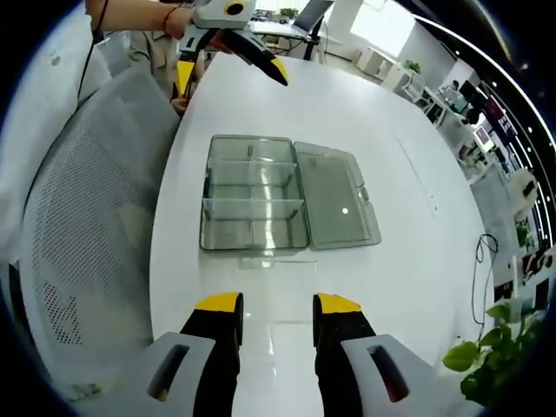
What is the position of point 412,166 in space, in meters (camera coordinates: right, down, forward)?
(0.368, -0.129, 0.397)

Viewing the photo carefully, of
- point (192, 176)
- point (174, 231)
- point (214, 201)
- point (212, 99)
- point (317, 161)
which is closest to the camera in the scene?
point (214, 201)

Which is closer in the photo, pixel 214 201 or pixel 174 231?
pixel 214 201

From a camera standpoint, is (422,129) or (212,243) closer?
(212,243)

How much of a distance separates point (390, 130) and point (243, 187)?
0.492 m

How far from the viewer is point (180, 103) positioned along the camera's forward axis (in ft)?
1.926

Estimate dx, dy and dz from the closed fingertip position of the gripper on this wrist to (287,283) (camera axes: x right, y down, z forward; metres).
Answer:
(0.008, 0.025, 0.090)

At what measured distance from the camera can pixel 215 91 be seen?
0.357 m

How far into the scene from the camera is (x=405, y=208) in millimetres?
317

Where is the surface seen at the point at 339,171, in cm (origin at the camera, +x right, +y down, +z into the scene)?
(9.7, -6.6, 27.8)

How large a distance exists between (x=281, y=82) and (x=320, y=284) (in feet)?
0.962

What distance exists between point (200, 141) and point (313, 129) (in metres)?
0.224

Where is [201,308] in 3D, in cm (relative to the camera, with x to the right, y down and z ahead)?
(-3.9, 4.8, 7.7)

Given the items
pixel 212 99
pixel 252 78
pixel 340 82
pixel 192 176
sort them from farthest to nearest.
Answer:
pixel 340 82 → pixel 252 78 → pixel 212 99 → pixel 192 176

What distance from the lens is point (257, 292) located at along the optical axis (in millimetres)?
204

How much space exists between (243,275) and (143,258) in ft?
0.463

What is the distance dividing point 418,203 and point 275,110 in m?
0.387

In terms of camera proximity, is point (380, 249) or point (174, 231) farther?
point (380, 249)

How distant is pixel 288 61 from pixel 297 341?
2.744 ft

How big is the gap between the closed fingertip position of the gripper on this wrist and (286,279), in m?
0.094

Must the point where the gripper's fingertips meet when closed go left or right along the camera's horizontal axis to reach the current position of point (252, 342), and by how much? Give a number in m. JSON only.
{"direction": "left", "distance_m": 0.034}

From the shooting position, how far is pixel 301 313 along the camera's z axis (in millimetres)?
202

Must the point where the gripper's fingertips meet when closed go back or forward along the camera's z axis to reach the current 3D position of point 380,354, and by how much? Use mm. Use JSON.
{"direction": "back", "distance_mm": 80}

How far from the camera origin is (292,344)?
0.597ft

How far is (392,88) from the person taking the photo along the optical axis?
239.3cm

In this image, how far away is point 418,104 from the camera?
82.97 inches

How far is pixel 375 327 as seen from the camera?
8.11 inches
